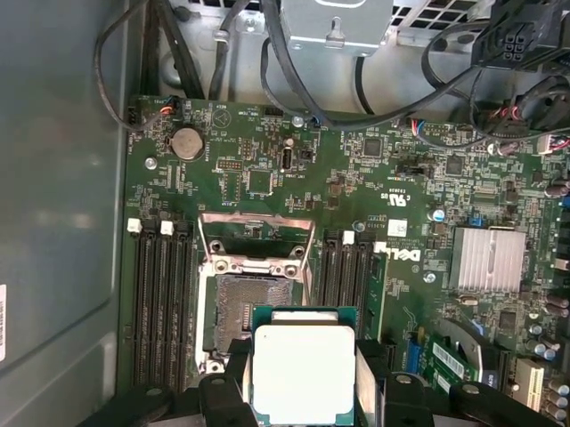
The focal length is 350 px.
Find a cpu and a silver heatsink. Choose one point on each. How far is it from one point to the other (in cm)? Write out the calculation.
Cpu: at (302, 372), depth ≈ 14.4 cm
Silver heatsink: at (485, 260), depth ≈ 23.9 cm
Gap across the image ≈ 13.5 cm
Depth gap = 23.9 − 14.4 = 9.5 cm
Total distance = √(gap across the image² + depth gap²) = √(13.5² + 9.5²) = 16.5 cm
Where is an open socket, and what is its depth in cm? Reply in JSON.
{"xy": [240, 307], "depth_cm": 24.1}
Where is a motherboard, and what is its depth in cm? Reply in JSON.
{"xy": [267, 178], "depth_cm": 24.0}
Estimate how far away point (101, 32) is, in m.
0.195
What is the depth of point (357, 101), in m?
0.250
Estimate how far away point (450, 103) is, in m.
0.254
